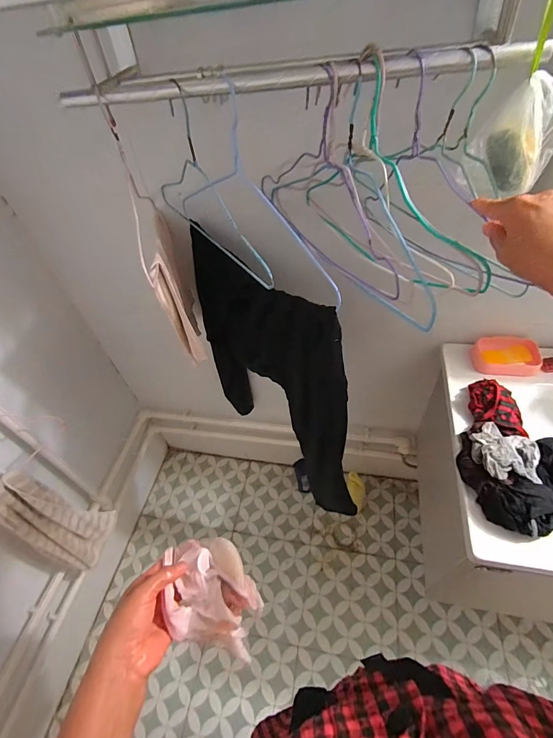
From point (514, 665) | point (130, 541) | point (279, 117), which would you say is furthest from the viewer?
point (130, 541)

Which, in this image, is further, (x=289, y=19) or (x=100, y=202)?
(x=100, y=202)

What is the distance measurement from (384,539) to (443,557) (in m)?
0.350

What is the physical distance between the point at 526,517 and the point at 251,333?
56.2 centimetres

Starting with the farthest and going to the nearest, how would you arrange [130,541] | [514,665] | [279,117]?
[130,541] → [514,665] → [279,117]

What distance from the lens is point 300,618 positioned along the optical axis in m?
1.147

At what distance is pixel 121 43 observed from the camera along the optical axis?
550 millimetres

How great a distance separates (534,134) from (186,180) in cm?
56.5

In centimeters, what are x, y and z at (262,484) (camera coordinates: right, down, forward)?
(-5.6, 47.9, 147.1)

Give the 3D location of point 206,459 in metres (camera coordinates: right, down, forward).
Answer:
(-0.309, 0.399, 1.561)

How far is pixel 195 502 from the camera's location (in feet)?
4.707

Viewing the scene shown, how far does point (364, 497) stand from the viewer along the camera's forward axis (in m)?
1.365

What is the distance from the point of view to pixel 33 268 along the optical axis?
914 millimetres

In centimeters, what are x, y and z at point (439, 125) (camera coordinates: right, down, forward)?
(19.7, -29.5, 43.0)

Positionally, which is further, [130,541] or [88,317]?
[130,541]

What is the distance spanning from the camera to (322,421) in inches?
27.34

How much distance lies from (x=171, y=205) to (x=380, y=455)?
0.982m

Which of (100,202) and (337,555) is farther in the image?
(337,555)

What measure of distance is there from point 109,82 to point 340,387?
599 millimetres

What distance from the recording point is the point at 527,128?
15.00 inches

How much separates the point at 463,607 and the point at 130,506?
118.1 cm

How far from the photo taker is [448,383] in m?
0.777

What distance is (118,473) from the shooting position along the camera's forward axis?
4.072 feet
